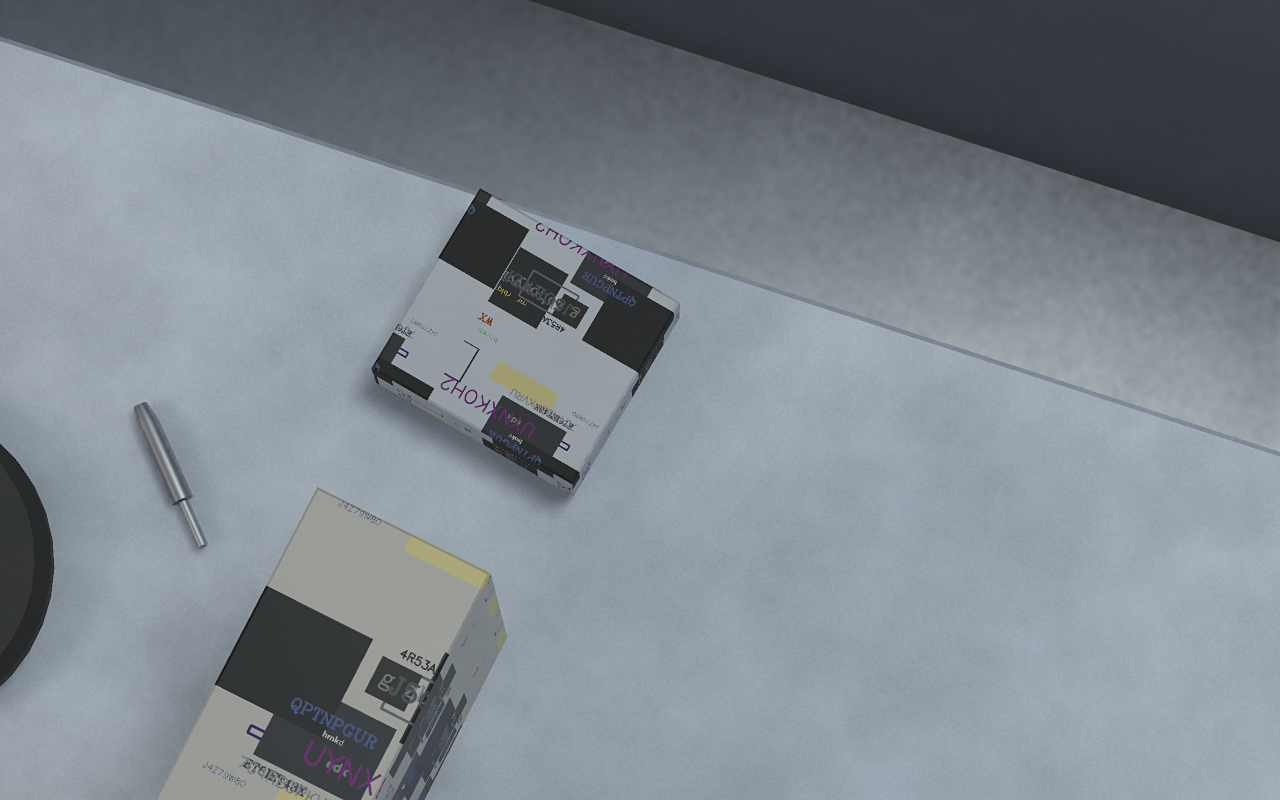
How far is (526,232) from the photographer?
1501 mm

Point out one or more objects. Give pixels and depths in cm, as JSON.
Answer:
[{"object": "plug", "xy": [168, 468], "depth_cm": 150.9}]

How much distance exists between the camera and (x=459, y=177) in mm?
2303

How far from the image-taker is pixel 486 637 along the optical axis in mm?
1431

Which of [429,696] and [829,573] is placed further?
[829,573]

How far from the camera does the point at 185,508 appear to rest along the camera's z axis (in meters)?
1.509

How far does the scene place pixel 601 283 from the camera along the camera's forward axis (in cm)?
149.8

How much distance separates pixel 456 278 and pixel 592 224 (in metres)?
0.803

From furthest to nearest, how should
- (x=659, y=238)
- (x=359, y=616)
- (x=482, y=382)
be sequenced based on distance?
(x=659, y=238)
(x=482, y=382)
(x=359, y=616)

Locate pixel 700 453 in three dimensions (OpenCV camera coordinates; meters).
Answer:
(0.021, 0.019, 1.518)

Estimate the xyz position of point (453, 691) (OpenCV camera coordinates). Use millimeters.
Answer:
(-60, 94, 1409)

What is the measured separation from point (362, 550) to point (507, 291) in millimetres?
180

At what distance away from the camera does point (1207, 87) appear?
2059mm

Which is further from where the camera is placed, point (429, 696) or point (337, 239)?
point (337, 239)

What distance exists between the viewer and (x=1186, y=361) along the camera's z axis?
7.499 feet

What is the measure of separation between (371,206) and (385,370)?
7.1 cm

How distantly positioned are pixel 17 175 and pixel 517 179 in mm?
784

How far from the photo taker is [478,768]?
1499 millimetres
